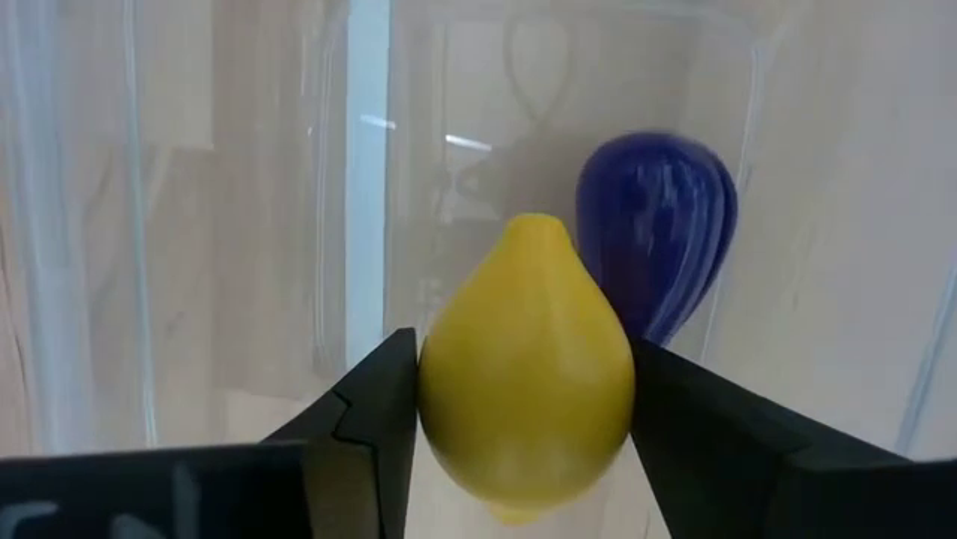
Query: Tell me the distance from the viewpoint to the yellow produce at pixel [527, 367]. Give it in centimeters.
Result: Somewhere near 8.5 cm.
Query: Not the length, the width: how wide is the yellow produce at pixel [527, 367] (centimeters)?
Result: 4.3 cm wide.
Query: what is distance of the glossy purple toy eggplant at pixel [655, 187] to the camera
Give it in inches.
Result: I'd say 4.1 in.
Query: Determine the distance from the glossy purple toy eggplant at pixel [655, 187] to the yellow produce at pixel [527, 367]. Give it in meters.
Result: Roughly 0.050 m in a straight line.
